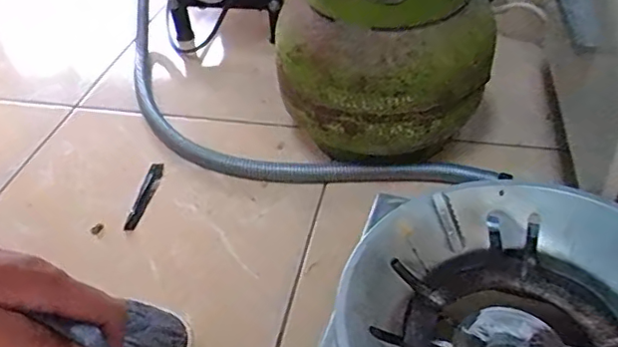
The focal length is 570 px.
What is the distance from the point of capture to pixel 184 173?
73.0 cm

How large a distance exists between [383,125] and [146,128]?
0.372 metres

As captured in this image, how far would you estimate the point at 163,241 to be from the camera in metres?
0.655

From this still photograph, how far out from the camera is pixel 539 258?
459 mm

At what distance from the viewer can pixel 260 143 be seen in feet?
2.559

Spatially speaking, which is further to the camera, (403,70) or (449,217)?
(403,70)

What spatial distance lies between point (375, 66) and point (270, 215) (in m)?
0.209

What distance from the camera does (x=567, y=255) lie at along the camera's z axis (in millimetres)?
445

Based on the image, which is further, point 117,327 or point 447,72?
point 447,72

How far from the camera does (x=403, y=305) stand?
424 millimetres

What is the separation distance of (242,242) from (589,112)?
41.8 cm

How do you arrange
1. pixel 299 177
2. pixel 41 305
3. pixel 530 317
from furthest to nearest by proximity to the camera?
pixel 299 177 > pixel 530 317 > pixel 41 305

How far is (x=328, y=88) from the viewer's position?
2.015ft

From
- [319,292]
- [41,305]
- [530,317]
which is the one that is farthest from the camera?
[319,292]

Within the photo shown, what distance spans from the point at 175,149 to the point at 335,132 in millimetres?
245

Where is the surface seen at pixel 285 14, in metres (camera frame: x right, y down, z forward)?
(-0.027, -0.182, 0.653)

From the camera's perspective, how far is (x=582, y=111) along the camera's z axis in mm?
666

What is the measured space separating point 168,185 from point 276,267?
7.68 inches

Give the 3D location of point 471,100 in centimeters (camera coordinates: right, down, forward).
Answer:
(18.1, -8.1, 63.5)

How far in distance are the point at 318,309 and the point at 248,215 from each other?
151 mm

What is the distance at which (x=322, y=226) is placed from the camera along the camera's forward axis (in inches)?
25.00

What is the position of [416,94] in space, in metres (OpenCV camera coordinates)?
(0.111, -0.082, 0.592)

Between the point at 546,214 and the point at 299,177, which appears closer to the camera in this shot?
the point at 546,214
